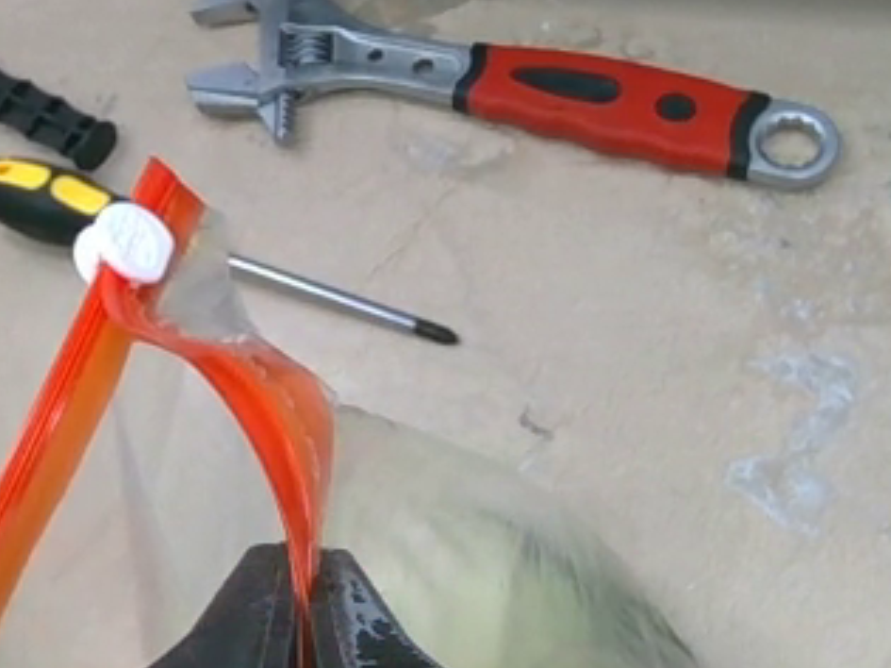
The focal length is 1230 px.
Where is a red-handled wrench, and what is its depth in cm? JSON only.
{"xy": [637, 111], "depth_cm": 43.1}
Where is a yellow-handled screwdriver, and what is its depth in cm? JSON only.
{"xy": [46, 199], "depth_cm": 46.5}
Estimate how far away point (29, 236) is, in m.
0.483
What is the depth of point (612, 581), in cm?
36.7
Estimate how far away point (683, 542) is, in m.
0.374
